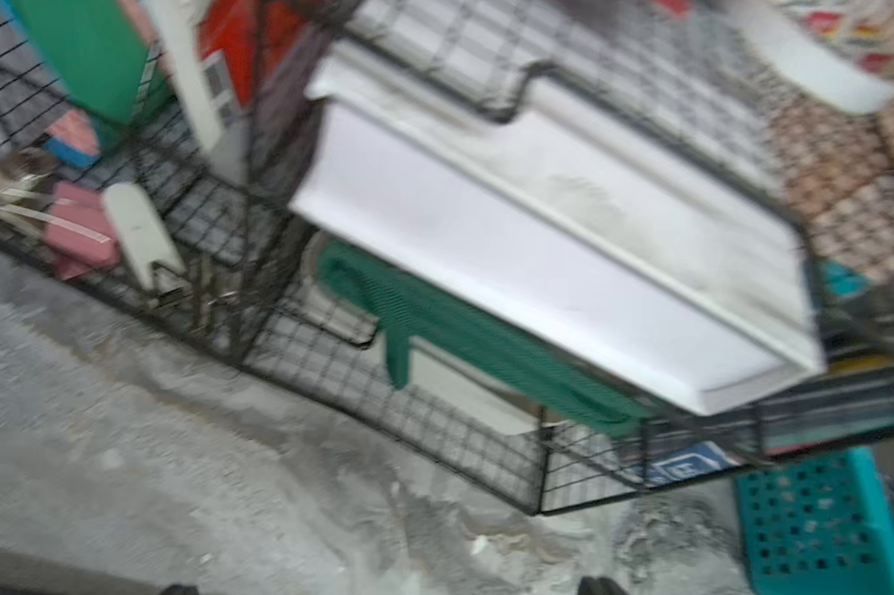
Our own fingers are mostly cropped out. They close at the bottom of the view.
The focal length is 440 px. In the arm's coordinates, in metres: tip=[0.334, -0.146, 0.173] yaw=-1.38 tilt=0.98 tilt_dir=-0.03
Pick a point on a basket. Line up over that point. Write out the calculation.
Basket: pixel (828, 570)
Going straight down, the gripper lands at: (295, 590)
Gap right in the image ~ 0.308 m
Gap up in the image ~ 0.007 m
Image right, in the arm's axes = (cos(yaw), sin(yaw)) = (cos(-1.38), sin(-1.38)) = (0.190, -0.982)
Image up, in the arm's axes = (-sin(yaw), cos(yaw)) = (0.982, 0.190)
Move = gap right * image right + gap up * image up = 0.308 * (0.190, -0.982) + 0.007 * (0.982, 0.190) = (0.065, -0.301) m
New position = tip + move = (0.334, -0.146) + (0.065, -0.301) = (0.399, -0.447) m
Distance to move = sqrt(0.065**2 + (-0.301)**2) = 0.308 m
Lined up before moving (within 0.02 m)? 0.308 >= 0.02, so no
